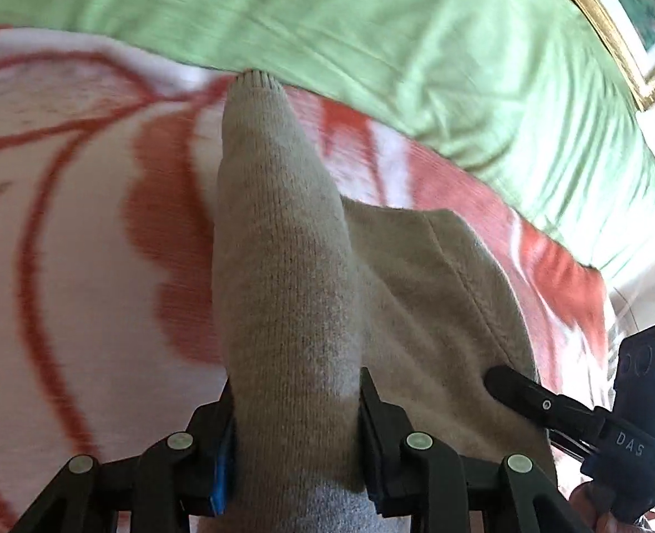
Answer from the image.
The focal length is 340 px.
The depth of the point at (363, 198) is 321 millimeters.
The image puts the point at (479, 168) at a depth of 346 millimeters.
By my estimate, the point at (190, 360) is 187 millimeters from the camera.
